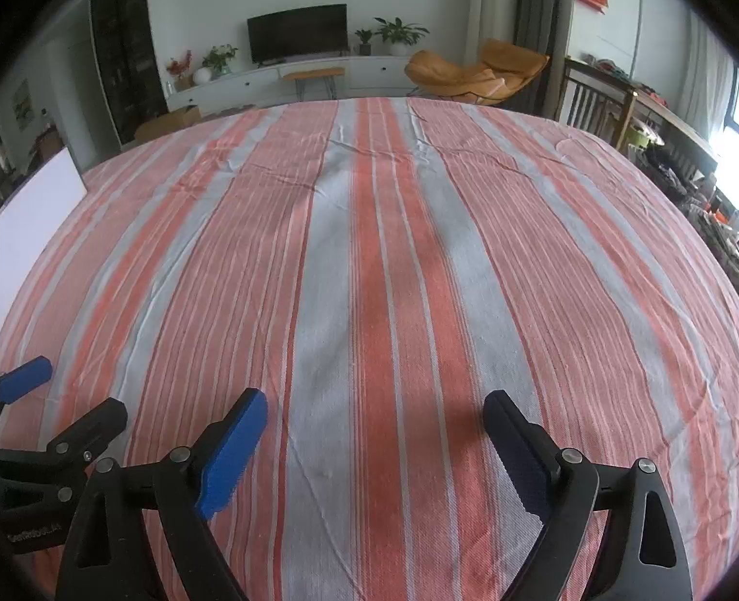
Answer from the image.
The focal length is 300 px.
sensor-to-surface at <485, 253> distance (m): 0.17
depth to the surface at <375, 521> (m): 0.09
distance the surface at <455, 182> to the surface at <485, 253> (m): 0.09
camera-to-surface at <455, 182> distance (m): 0.23
